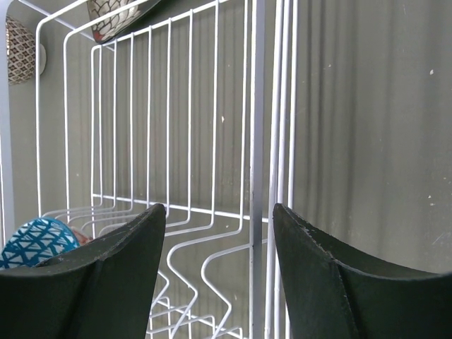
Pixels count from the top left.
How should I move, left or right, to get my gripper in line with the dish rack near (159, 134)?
left
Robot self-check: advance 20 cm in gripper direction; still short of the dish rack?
no
